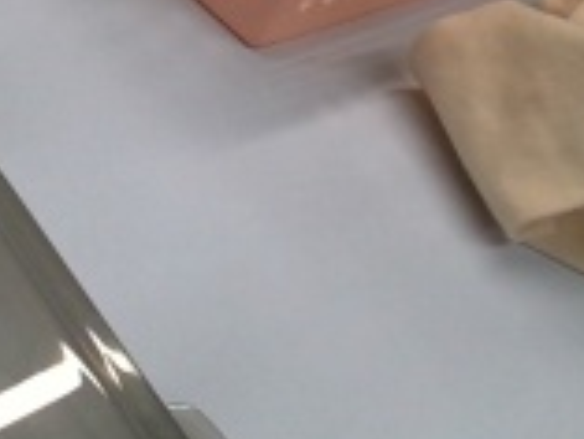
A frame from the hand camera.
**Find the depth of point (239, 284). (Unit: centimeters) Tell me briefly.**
Point (239, 284) lies at roughly 19.8 cm from the camera.

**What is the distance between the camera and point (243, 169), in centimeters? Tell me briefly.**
Measured from the camera, point (243, 169) is 22.9 cm away.

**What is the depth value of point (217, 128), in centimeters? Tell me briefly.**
From the viewpoint of this photo, point (217, 128) is 23.5 cm away.

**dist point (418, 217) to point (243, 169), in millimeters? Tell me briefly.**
Straight-line distance, point (418, 217) to point (243, 169): 59 mm.

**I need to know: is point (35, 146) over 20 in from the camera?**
no

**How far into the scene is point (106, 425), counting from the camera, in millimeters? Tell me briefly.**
Point (106, 425) lies at roughly 150 mm from the camera.

